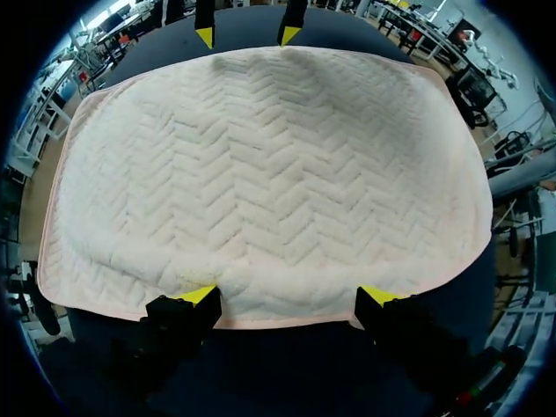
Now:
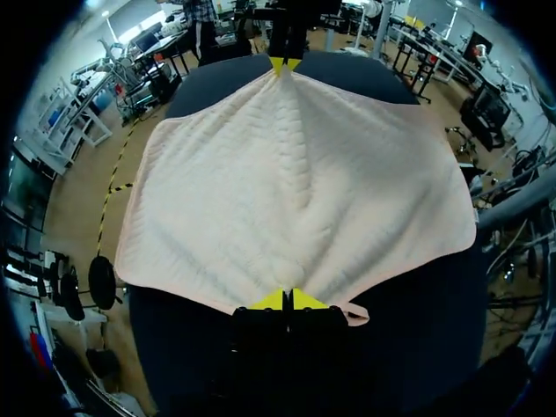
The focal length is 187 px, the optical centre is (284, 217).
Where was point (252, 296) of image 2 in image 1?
hidden
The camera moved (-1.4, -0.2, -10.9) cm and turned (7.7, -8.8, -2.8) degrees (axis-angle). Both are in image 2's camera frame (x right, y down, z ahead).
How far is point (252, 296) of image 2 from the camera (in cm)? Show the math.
Match in image 1: hidden, so can't triangulate
Estimated depth ≈ 17.0 cm
